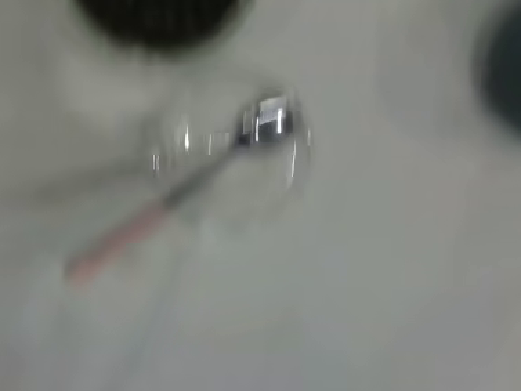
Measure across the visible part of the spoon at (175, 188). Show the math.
Physical span ≈ 14.8 cm
Opposite edges: (66, 265), (294, 105)
Span in pixels = √((294 − 66)² + (265 − 105)²) = 279 px
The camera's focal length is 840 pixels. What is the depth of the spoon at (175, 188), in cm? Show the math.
Distance = focal length × physical span ÷ span in pixels = 840 × 14.8 ÷ 279 = 44.6 cm
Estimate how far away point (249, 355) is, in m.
0.479
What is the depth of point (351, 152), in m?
0.464
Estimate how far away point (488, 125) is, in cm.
47.7
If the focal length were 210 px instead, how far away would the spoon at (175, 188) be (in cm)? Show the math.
Distance = focal length × physical span ÷ span in pixels = 210 × 14.8 ÷ 279 = 11.1 cm
